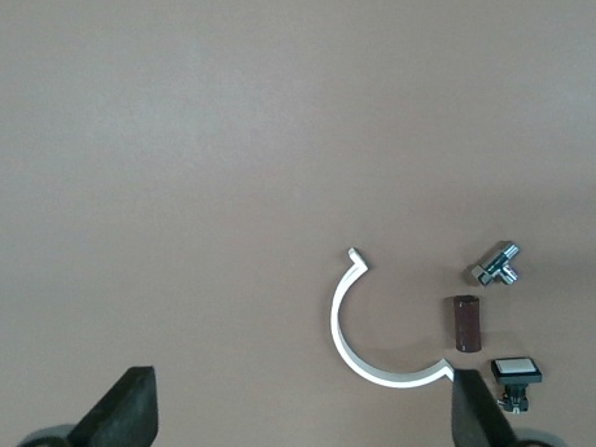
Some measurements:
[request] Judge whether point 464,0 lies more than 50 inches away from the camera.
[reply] No
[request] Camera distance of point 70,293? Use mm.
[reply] The depth is 645 millimetres.
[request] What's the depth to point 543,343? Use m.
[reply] It's 0.583 metres away.
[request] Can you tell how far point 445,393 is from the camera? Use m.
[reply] About 0.606 metres.
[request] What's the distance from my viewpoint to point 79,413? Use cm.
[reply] I'd say 66.8 centimetres.
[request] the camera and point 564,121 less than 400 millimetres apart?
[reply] No
